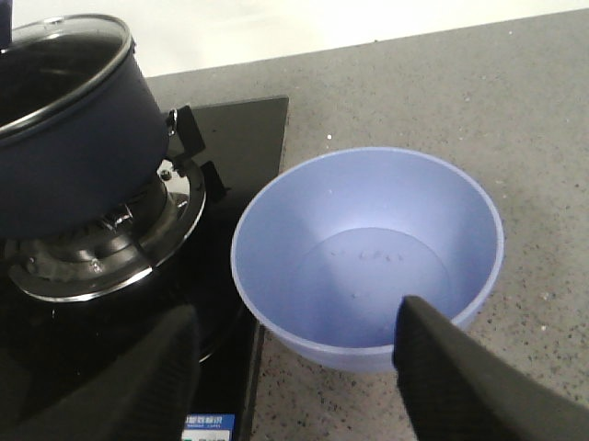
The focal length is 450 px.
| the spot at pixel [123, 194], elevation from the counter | 0.075 meters |
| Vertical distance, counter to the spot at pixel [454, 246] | 0.028 meters |
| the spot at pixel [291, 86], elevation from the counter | 0.000 meters |
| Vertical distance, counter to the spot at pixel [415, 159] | 0.067 meters |
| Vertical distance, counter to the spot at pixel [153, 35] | 0.055 meters |
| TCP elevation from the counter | 0.160 meters |
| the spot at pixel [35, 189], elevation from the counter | 0.108 meters |
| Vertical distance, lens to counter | 0.265 meters |
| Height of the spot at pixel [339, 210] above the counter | 0.027 meters |
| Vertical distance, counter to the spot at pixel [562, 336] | 0.000 meters |
